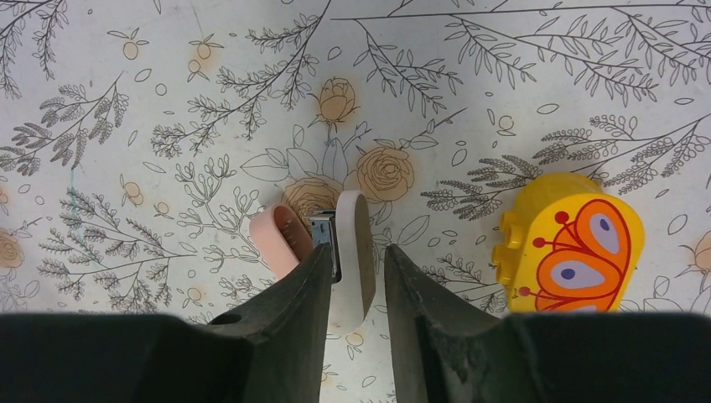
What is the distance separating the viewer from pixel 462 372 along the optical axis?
0.047 metres

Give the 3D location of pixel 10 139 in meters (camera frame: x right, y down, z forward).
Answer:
(-0.202, -0.038, 0.208)

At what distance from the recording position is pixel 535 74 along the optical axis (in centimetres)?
14.3

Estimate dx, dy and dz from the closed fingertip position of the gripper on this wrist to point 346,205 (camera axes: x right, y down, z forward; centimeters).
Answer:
(-0.4, -1.8, 0.5)

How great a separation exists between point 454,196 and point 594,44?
7.8cm

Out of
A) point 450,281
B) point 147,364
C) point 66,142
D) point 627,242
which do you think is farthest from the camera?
point 66,142

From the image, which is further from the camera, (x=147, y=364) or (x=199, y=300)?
(x=199, y=300)

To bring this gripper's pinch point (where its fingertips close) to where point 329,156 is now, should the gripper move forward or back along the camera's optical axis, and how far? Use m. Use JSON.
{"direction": "forward", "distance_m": 0.022}

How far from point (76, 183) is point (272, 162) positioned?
0.125 meters

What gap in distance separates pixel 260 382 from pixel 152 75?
0.175 meters

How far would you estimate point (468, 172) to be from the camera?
6.33 inches

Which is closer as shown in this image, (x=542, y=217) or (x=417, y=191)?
(x=542, y=217)

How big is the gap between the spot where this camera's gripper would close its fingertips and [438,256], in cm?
4.8

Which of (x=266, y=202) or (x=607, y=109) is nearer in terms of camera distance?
(x=607, y=109)

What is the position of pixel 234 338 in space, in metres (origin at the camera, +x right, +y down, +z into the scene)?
(-0.015, 0.016, 0.042)

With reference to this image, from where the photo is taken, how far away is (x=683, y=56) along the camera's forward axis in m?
0.131

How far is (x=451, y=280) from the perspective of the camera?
0.178 metres

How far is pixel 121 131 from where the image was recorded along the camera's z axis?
0.191 m

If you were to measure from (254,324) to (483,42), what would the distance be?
0.135 metres

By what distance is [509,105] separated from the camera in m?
0.149

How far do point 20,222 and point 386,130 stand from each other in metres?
0.240

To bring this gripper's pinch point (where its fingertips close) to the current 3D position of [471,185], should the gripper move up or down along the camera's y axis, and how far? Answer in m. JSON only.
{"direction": "up", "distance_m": 0.027}

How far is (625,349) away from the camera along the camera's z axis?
31mm

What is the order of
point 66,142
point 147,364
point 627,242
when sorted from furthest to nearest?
1. point 66,142
2. point 627,242
3. point 147,364

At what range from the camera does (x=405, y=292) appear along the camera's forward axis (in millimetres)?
93

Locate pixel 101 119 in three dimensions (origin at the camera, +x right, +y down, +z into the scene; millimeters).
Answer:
(-137, -46, 191)

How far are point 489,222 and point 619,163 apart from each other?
0.056 m
